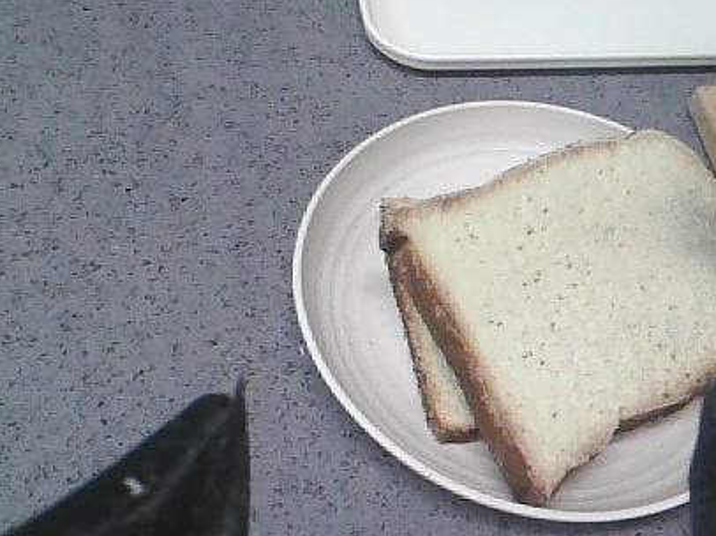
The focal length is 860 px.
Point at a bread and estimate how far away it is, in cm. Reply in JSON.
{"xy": [593, 282], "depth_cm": 32.2}
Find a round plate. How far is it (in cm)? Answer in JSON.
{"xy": [440, 150], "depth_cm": 39.2}
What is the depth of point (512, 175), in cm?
33.2
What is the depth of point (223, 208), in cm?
36.8
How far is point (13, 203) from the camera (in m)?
0.35
